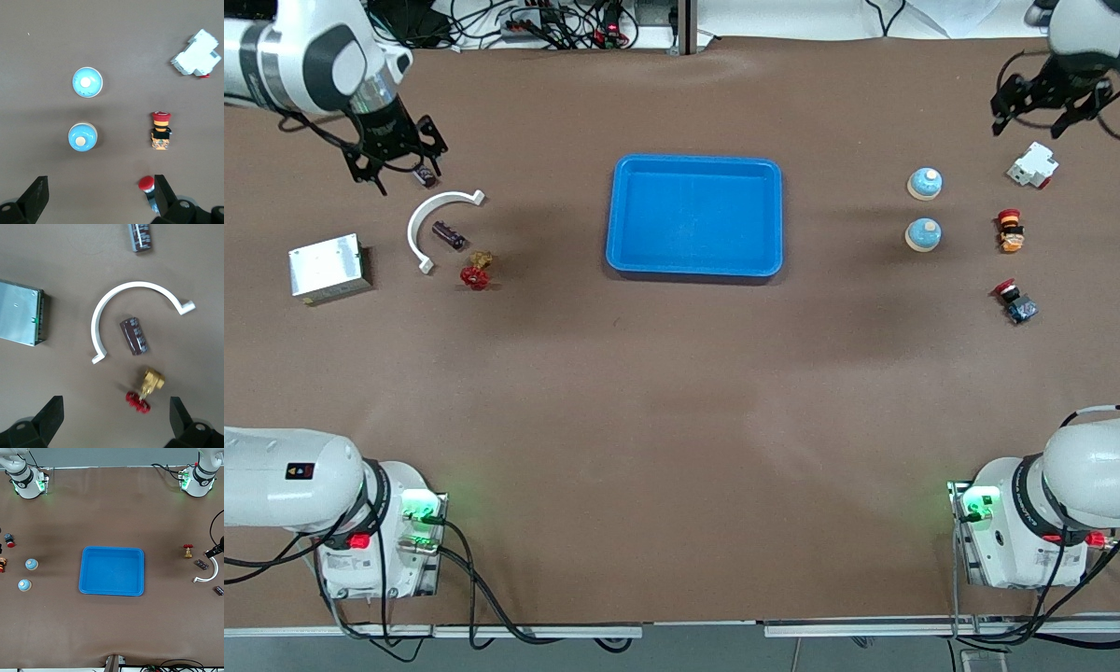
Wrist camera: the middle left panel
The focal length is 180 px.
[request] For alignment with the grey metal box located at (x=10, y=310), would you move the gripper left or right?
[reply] left
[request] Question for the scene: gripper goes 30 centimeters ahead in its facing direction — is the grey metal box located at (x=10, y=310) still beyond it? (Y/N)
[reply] N
